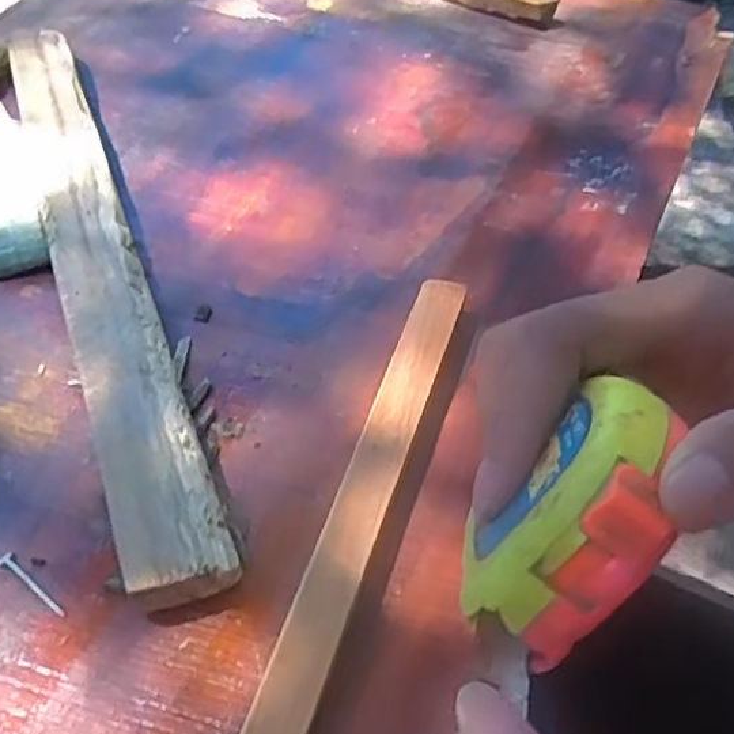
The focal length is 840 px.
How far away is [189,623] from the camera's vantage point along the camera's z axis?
0.27m

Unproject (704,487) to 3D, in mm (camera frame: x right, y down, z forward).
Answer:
(74, 26, 184)

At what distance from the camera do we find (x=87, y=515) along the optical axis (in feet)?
0.94

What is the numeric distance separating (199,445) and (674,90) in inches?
13.65

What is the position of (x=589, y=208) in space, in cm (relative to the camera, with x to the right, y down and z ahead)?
(10.6, -7.6, 39.8)

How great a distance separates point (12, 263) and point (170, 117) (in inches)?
5.10

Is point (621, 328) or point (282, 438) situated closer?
point (621, 328)

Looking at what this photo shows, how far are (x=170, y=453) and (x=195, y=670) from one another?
0.226 feet

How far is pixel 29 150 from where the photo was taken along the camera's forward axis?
1.286 feet

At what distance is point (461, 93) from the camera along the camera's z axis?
0.46 meters

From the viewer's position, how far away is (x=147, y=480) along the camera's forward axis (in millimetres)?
271

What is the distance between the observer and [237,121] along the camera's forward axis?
1.420 feet

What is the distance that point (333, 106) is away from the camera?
1.444 ft

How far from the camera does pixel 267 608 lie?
26.9 cm

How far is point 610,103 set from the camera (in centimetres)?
45.6

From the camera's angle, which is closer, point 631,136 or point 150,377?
point 150,377

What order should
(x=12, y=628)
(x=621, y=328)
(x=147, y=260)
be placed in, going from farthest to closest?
(x=147, y=260) > (x=12, y=628) > (x=621, y=328)

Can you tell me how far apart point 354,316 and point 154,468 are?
0.365 ft

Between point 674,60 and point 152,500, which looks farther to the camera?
point 674,60

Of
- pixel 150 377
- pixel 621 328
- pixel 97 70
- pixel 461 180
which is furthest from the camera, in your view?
pixel 97 70

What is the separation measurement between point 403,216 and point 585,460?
22.2 centimetres

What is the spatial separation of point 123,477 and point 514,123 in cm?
28.2

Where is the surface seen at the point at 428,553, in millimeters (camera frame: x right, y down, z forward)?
(21, 63, 282)
